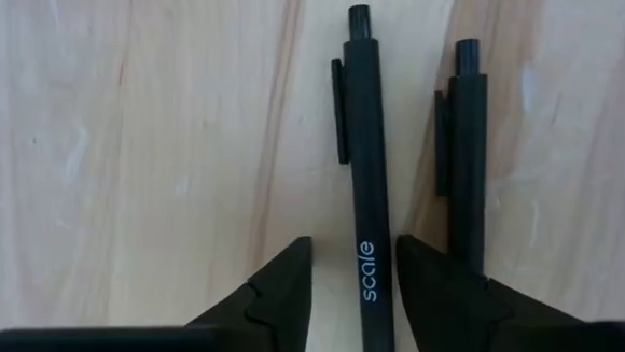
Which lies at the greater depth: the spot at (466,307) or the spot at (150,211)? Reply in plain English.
It would be the spot at (150,211).

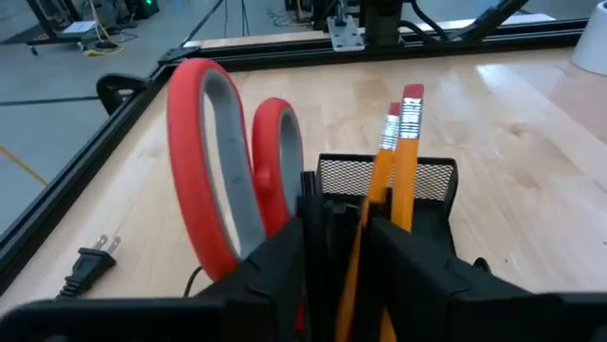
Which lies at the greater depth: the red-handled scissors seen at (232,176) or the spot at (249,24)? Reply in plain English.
It would be the spot at (249,24).

